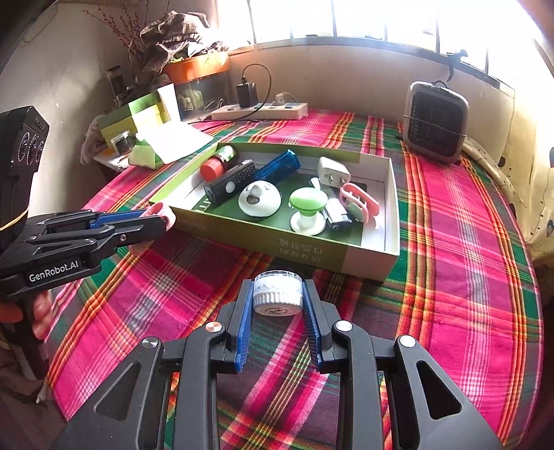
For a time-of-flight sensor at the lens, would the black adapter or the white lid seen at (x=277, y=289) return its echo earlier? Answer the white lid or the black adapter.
the white lid
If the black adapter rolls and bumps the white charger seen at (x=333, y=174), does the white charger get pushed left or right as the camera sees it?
right
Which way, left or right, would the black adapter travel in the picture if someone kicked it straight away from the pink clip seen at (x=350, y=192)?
left
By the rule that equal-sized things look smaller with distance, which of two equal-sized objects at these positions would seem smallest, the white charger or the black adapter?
the black adapter
